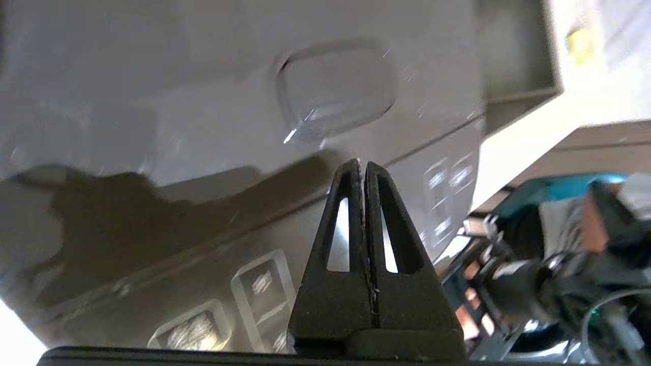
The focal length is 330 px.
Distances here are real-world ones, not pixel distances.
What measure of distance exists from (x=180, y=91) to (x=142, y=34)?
2.1 cm

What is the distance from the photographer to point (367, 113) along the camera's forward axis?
0.498ft

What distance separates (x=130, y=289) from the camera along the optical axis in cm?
10.2

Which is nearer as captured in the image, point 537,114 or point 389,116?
point 389,116

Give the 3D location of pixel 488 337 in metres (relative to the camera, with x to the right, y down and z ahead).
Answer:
(0.217, 0.200, 0.443)

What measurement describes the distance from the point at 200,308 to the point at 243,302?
0.015 meters

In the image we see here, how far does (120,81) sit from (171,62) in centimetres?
1.6

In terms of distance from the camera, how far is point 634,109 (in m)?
0.688

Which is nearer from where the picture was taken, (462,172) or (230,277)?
(230,277)

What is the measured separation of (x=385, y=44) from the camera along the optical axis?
15.8 cm

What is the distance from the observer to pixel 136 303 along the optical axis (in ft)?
0.335

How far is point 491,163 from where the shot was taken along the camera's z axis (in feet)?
1.697

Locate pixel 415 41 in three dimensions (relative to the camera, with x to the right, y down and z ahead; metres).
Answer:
(0.046, -0.076, 0.171)

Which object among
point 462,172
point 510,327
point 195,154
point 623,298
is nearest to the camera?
point 195,154

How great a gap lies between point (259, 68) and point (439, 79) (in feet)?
0.348

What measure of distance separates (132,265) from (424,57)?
6.37 inches

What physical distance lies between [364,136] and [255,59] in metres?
0.058

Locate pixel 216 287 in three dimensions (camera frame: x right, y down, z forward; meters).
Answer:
(-0.037, 0.034, 0.112)

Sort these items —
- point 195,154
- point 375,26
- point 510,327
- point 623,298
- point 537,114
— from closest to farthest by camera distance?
point 195,154, point 375,26, point 623,298, point 510,327, point 537,114

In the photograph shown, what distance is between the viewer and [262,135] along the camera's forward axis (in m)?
0.122

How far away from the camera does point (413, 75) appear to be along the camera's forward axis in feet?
0.557

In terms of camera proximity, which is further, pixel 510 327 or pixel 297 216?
pixel 510 327

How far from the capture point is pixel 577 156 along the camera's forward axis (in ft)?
3.505
